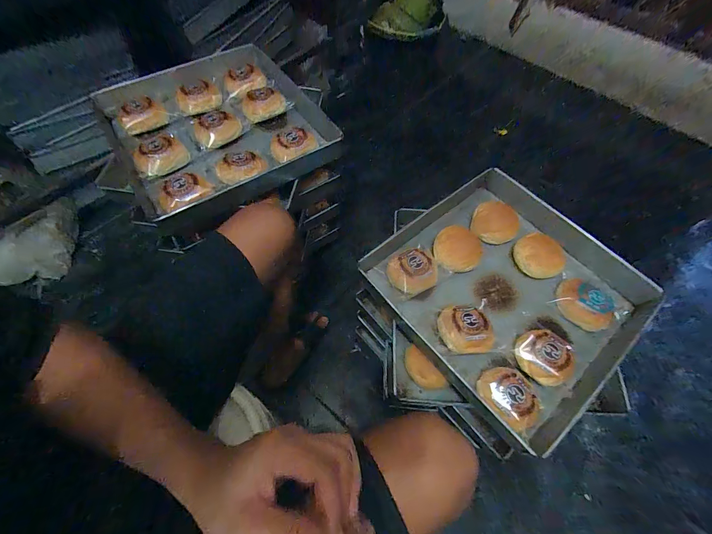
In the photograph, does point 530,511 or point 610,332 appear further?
point 530,511

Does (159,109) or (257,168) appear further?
(159,109)

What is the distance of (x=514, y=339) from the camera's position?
0.567m

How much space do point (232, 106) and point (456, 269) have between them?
64.8 cm

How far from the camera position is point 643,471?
823 millimetres

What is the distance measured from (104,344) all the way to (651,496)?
4.012ft

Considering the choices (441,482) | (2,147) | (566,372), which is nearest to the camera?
(441,482)

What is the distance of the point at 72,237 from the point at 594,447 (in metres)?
1.706

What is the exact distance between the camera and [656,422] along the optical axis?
0.884 metres

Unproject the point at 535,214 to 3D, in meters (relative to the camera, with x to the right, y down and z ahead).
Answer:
(0.458, -0.135, 0.801)

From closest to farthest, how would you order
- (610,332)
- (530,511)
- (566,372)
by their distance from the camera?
(566,372) → (610,332) → (530,511)

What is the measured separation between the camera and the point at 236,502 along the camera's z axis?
23.2 centimetres

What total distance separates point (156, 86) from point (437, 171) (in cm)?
70.2

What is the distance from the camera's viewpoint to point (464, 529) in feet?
2.477

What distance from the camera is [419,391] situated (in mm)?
595

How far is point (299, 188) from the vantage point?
717 mm

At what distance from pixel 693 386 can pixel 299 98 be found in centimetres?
137.4

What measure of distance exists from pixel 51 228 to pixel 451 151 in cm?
127.4

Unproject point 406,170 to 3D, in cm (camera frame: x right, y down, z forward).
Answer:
(12.9, -24.8, 80.8)

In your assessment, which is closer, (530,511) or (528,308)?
(528,308)

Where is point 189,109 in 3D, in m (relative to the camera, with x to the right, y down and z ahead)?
(-0.390, -0.370, 0.737)

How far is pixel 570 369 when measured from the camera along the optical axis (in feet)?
1.712

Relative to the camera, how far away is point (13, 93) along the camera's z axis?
33.96 inches
